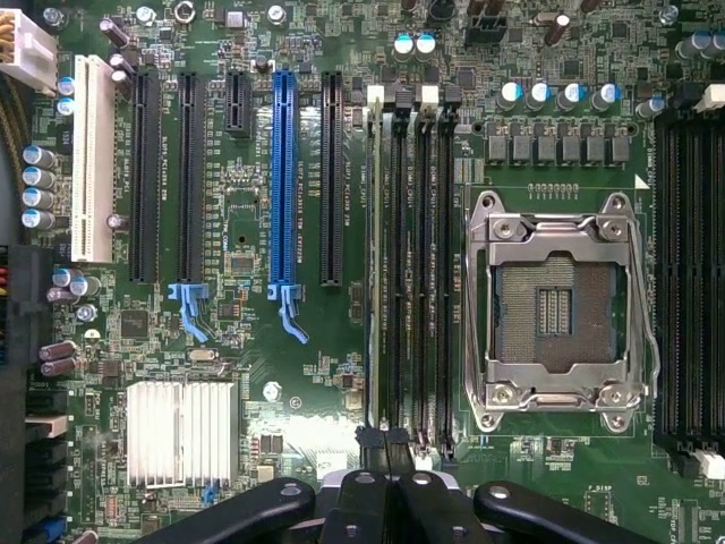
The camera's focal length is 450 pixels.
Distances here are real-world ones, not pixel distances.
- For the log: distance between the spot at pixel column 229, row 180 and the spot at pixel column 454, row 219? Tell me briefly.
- Best guess: 0.100 metres.
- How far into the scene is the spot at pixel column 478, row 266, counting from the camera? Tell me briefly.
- Maybe 0.191 metres.
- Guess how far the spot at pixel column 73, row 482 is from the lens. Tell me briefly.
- Approximately 0.195 metres.
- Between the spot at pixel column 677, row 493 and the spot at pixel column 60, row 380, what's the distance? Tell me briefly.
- Roughly 0.274 metres in a straight line.
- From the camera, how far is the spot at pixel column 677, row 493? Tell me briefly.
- Somewhere near 0.190 metres.
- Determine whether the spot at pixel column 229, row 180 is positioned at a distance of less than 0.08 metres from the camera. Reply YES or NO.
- NO
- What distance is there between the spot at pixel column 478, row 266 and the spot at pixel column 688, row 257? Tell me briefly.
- roughly 0.090 metres
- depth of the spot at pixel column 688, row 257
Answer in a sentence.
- That's 0.188 metres.
